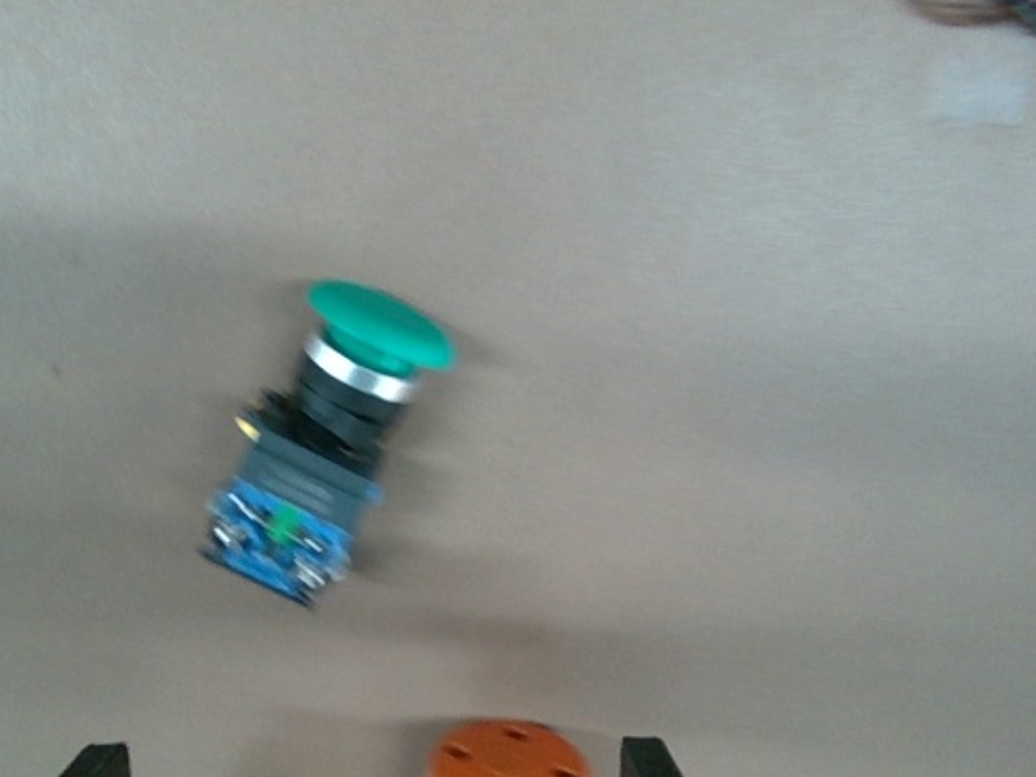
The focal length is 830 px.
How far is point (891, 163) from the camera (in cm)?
20.9
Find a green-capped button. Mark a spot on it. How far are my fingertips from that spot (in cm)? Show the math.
Where the fingertips would meet: at (380, 759), depth ≈ 16.4 cm
Green-capped button: at (375, 328), depth ≈ 19.5 cm
Forward = object depth - fingertip depth = 19.5 - 16.4 = 3.1 cm
Right of the fingertips ≈ -0.3 cm
Down from the fingertips ≈ -9.0 cm
Straight-line distance = √(forward² + right² + down²) = √(3.1² + (-0.3)² + (-9.0)²) = 9.5 cm
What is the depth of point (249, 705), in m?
0.26
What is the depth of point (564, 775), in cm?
23.3
